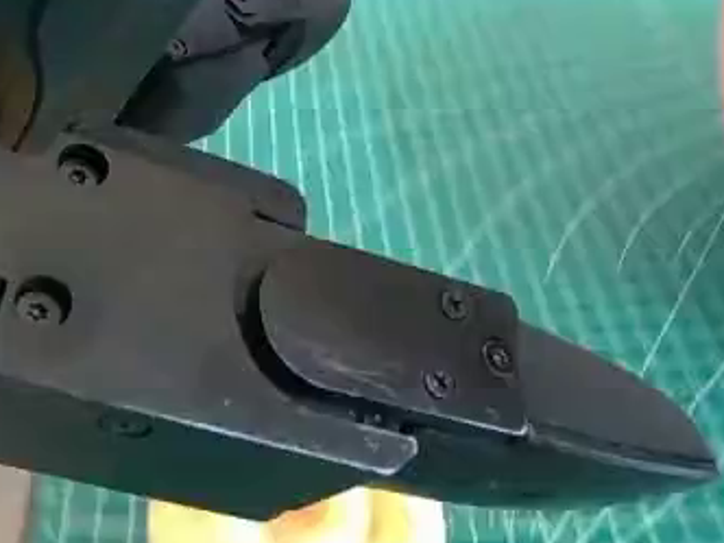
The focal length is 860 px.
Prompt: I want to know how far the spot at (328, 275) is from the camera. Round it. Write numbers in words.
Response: eight centimetres

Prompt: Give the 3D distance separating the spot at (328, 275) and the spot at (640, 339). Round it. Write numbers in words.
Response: twenty-three centimetres

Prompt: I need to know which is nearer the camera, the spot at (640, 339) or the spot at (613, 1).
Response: the spot at (640, 339)

